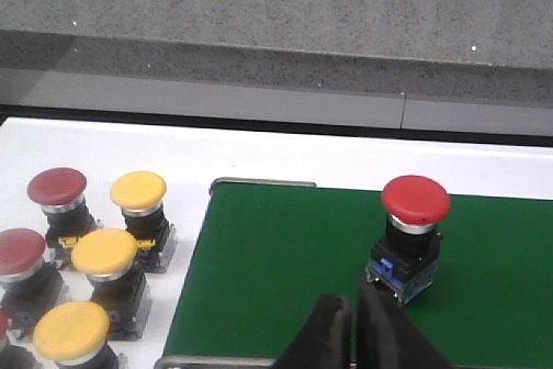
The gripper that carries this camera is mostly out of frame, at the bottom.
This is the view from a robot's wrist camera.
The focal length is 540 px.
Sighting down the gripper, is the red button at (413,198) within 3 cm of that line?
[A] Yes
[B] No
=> [B] No
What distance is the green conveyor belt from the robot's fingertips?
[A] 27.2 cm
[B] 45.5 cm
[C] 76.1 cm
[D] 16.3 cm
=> [A] 27.2 cm
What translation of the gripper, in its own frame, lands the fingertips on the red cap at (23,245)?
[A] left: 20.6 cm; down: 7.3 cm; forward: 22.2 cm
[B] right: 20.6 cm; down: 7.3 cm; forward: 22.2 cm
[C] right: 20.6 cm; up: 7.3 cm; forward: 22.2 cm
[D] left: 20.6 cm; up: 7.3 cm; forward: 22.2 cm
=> [A] left: 20.6 cm; down: 7.3 cm; forward: 22.2 cm
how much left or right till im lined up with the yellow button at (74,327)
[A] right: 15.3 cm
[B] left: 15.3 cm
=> [B] left: 15.3 cm
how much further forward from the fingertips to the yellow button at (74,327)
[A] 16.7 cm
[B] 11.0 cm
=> [A] 16.7 cm
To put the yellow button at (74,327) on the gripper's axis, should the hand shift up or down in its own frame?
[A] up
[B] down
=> [B] down
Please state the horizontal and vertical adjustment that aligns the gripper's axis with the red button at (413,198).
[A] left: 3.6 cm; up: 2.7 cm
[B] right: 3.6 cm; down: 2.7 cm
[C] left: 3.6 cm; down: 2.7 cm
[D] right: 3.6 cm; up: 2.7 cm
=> [B] right: 3.6 cm; down: 2.7 cm
